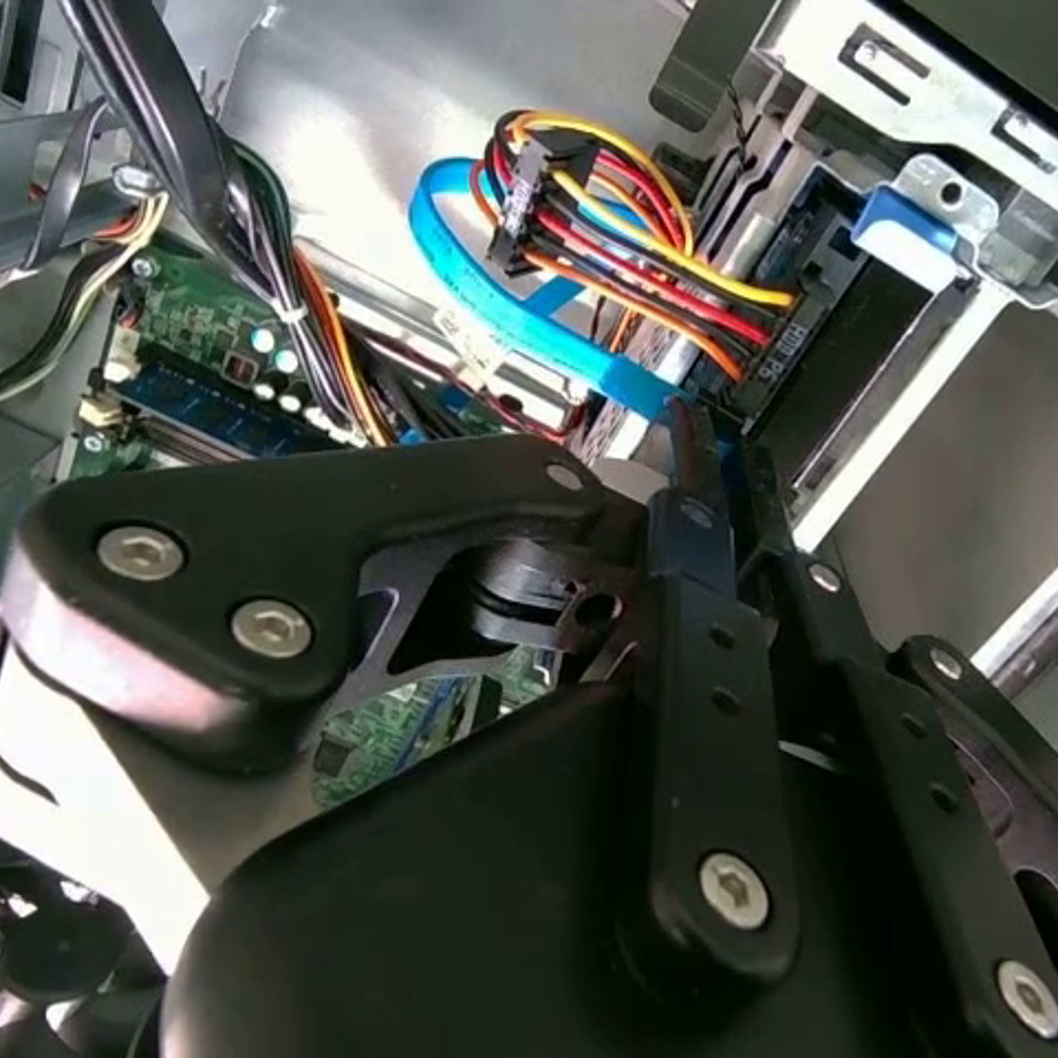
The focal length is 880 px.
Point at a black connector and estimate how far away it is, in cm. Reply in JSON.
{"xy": [549, 153], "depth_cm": 13.5}
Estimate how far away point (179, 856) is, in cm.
6.4
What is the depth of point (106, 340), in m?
0.294
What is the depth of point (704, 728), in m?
0.081
